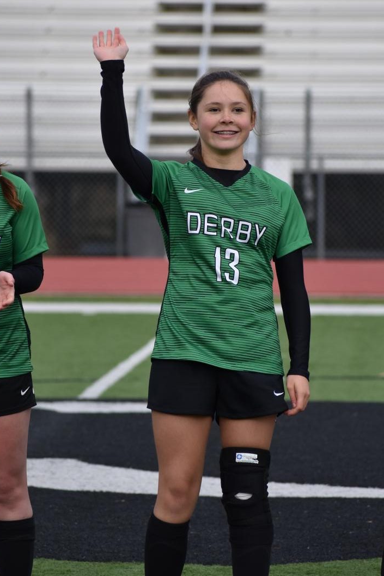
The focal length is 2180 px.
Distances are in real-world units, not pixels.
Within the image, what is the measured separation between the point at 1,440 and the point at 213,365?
80 centimetres

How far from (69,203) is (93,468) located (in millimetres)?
23448

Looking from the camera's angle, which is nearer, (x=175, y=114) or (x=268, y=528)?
(x=268, y=528)

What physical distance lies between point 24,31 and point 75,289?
14637 mm

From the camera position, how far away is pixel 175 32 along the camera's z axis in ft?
141

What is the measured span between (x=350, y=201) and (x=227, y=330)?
91.3 feet

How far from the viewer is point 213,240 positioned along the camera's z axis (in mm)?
6149

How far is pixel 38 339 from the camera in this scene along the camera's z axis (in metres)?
20.9

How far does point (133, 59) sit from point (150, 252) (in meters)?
9.66

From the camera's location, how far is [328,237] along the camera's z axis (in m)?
33.1

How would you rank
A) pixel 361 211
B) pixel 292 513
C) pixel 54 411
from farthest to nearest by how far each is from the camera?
pixel 361 211 → pixel 54 411 → pixel 292 513

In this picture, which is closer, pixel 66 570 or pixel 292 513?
pixel 66 570

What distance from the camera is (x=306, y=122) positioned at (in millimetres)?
33447

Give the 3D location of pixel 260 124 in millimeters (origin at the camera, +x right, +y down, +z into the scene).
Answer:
(222, -535, 7119)

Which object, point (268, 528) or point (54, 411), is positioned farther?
point (54, 411)

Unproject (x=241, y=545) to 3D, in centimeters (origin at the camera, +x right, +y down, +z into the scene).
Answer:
(14, 72, 612)

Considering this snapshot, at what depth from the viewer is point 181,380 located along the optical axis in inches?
239

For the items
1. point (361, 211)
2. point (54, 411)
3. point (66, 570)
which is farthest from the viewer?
point (361, 211)

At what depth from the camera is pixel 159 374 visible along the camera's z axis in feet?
20.2

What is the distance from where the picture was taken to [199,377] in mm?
6069

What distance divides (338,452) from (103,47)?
6.18 m

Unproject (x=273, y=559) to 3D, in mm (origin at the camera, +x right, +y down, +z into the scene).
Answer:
(311, 1034, 8276)

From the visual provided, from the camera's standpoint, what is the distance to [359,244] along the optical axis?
32530mm
